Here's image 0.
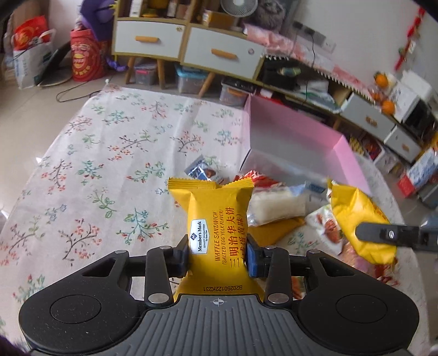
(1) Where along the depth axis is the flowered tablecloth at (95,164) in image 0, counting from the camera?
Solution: Depth: 242 millimetres.
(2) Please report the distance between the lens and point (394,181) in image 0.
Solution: Its depth is about 1236 millimetres.
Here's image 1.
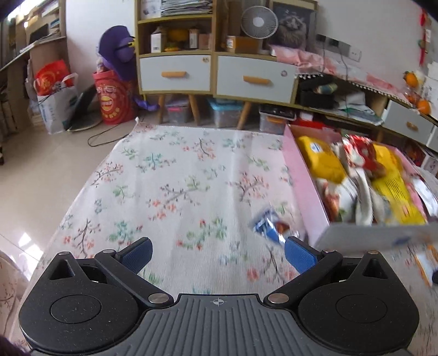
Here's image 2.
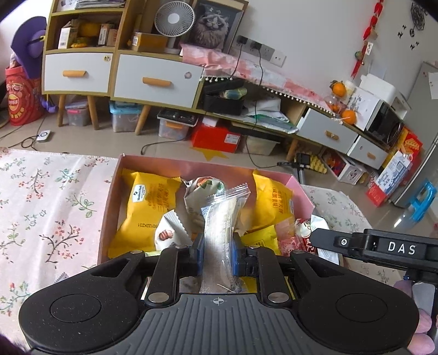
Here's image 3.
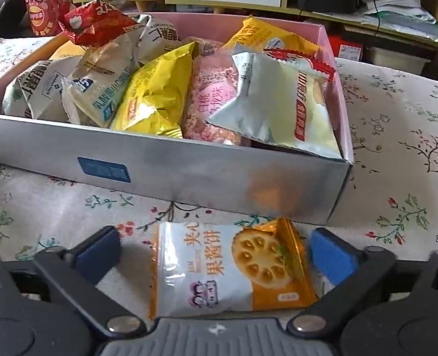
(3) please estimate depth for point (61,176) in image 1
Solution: About 764 millimetres.
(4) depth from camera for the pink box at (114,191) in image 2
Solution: It's about 180 millimetres away.
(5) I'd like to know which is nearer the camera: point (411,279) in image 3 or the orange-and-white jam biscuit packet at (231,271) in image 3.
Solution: It looks like point (411,279) in image 3 is nearer.
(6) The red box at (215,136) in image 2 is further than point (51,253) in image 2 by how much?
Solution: By about 838 millimetres.
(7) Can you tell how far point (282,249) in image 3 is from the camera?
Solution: Its depth is about 142 millimetres.
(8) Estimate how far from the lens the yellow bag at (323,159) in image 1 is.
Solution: Somewhere near 225 millimetres.
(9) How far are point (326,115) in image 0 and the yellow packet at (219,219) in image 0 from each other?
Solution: I'd say 1243 millimetres.
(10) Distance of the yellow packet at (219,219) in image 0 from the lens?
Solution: The camera is 129 millimetres from the yellow packet at (219,219) in image 0.
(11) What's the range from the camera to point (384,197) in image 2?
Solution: The depth is 1190 millimetres.
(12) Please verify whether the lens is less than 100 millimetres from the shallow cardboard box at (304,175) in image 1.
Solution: nope
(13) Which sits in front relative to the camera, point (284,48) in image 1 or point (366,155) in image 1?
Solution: Point (366,155) in image 1 is nearer the lens.
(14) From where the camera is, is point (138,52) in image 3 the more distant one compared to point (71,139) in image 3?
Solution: yep
